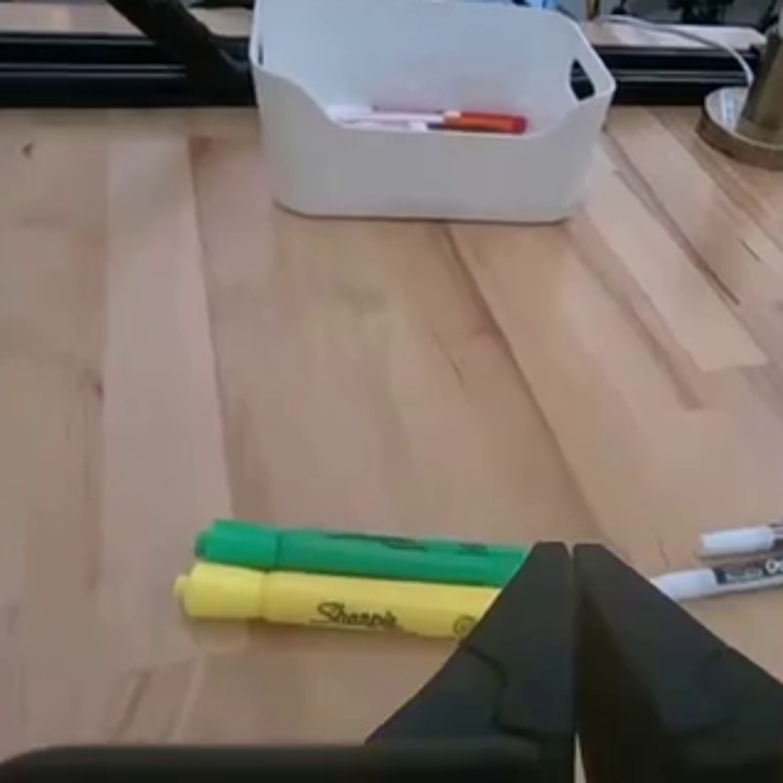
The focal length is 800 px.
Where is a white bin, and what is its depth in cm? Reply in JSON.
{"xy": [395, 52], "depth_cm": 52.0}
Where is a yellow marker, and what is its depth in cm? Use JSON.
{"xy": [225, 594], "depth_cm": 26.2}
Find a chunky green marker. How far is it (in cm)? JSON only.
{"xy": [242, 545], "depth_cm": 27.2}
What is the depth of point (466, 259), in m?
0.443
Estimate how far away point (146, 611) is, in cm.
26.8
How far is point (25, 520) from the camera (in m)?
0.287
